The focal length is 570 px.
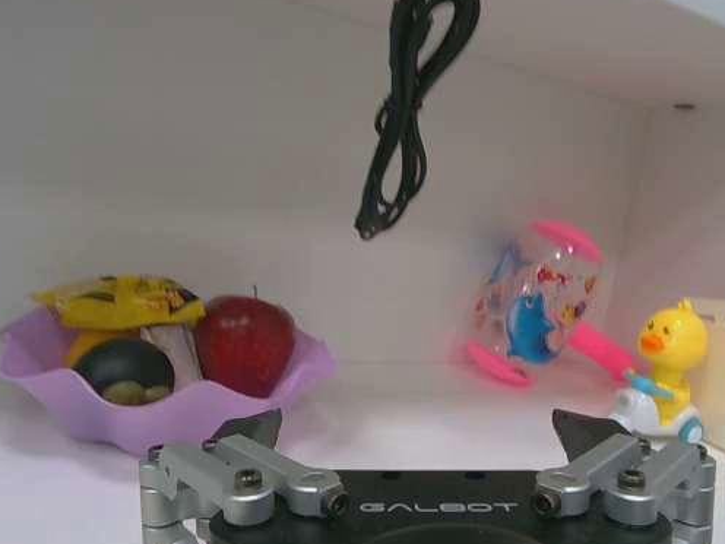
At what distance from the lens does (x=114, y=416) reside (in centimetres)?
32.9

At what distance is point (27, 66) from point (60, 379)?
27.5 cm

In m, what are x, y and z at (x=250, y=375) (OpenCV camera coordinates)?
(-0.081, 0.075, 0.418)

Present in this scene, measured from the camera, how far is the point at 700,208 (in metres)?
0.647

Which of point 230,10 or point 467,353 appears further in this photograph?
point 467,353

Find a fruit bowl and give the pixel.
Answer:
(165, 359)

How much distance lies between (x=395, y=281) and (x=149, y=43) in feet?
1.048

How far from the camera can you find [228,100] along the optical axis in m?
0.519

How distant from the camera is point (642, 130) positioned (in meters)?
0.717

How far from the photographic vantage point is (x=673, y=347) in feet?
1.631

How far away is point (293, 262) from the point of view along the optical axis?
570mm

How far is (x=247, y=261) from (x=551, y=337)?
12.75 inches

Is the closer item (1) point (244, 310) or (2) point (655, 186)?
(1) point (244, 310)

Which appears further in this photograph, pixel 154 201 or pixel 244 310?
pixel 154 201

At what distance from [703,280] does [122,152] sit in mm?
620

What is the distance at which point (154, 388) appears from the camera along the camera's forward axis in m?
0.363

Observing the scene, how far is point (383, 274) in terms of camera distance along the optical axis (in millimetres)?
611

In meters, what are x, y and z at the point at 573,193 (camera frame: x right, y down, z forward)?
(0.259, -0.096, 0.692)
